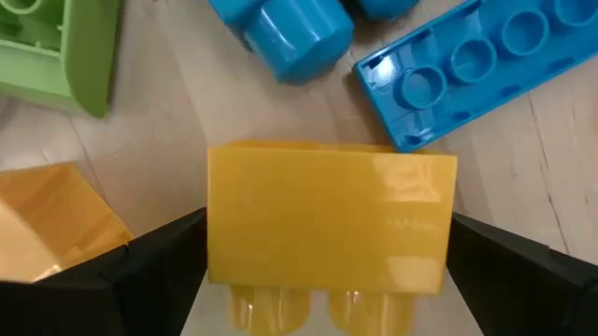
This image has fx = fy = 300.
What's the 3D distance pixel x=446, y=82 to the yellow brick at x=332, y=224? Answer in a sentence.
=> I'd say 4.9 cm.
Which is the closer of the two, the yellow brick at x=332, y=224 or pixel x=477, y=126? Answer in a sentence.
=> The yellow brick at x=332, y=224 is in front.
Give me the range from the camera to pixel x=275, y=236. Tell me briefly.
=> Roughly 8.0 cm.
